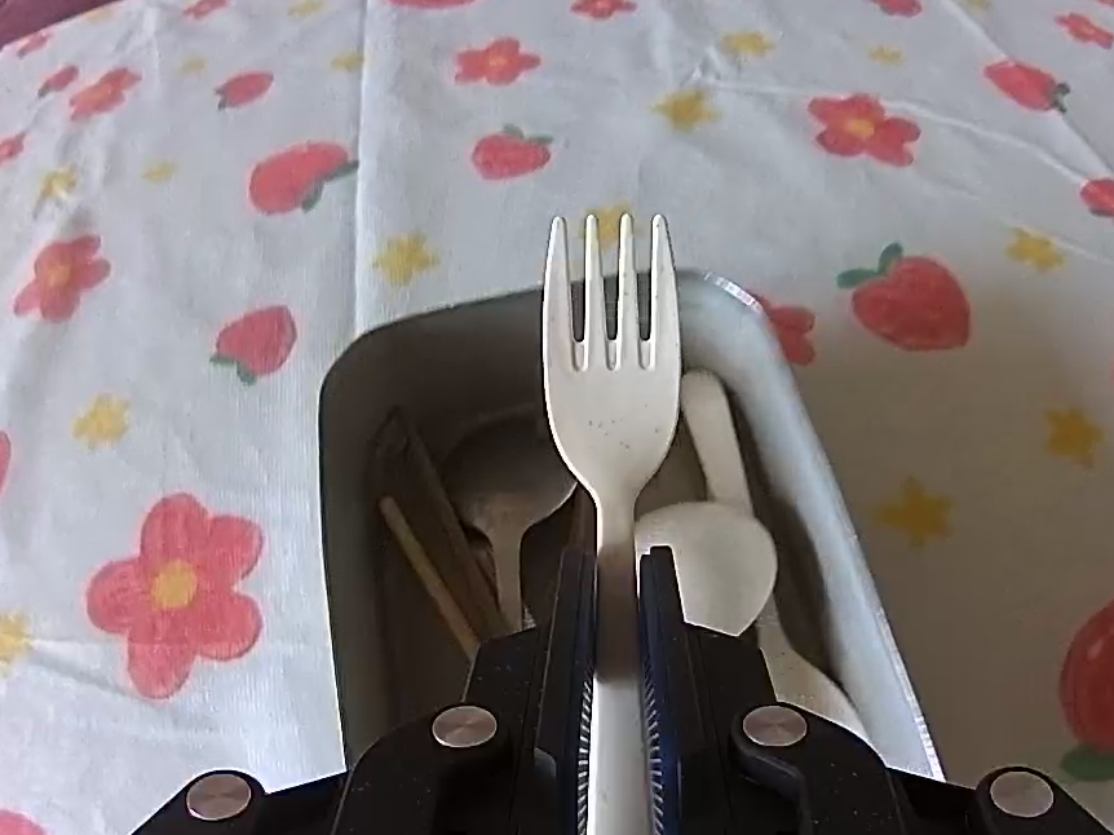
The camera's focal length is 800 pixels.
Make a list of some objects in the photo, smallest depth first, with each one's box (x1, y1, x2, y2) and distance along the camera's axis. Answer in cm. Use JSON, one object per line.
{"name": "white plastic spoon", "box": [636, 502, 777, 636], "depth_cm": 19.5}
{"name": "silver metal spoon", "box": [443, 414, 576, 629], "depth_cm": 24.4}

